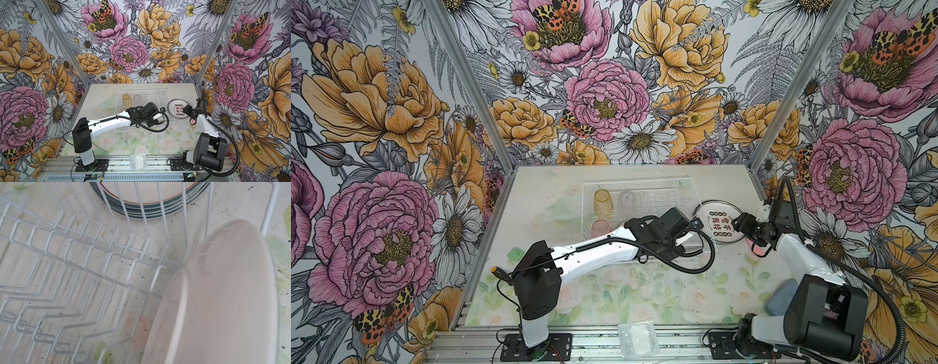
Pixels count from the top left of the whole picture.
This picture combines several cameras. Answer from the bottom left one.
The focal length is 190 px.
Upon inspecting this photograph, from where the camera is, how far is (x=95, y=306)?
0.290 metres

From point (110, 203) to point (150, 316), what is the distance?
0.153 meters

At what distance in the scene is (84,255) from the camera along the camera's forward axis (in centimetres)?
31.6

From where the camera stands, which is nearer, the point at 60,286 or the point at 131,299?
the point at 131,299

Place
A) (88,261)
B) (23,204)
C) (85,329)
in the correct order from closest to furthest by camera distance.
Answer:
1. (85,329)
2. (88,261)
3. (23,204)

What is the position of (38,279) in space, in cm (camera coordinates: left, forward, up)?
(16.4, 33.7, -1.2)

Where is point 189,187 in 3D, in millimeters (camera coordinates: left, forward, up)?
(-57, 240, 99)

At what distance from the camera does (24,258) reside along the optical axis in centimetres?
35.6

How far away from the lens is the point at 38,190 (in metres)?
0.378

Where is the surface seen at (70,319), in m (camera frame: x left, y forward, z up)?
(0.105, 0.300, -0.064)

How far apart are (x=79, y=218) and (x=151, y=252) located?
0.444 feet

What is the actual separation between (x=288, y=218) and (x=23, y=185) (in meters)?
0.433

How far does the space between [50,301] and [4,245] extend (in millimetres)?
139

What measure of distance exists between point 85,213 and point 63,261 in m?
0.077

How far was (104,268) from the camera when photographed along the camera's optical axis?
0.294 m

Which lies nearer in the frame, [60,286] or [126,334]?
[126,334]

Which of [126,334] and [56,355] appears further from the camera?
[56,355]

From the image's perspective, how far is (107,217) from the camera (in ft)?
1.032

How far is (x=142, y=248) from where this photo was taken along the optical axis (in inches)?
11.16

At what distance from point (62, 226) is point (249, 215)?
0.926 feet

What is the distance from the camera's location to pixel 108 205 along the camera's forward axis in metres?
0.273

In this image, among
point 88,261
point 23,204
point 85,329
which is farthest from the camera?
point 23,204

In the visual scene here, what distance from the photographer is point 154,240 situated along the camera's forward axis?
279mm
